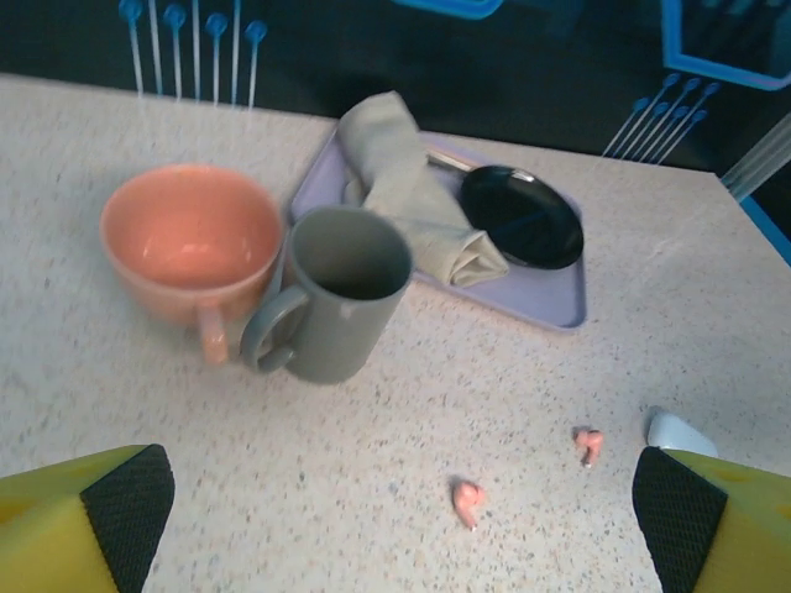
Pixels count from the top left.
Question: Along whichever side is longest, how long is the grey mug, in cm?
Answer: 13 centimetres.

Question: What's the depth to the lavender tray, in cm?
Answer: 49 centimetres.

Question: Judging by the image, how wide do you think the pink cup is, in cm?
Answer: 12 centimetres.

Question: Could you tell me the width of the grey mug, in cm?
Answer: 7 centimetres.

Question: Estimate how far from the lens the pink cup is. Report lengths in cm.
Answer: 37 centimetres.

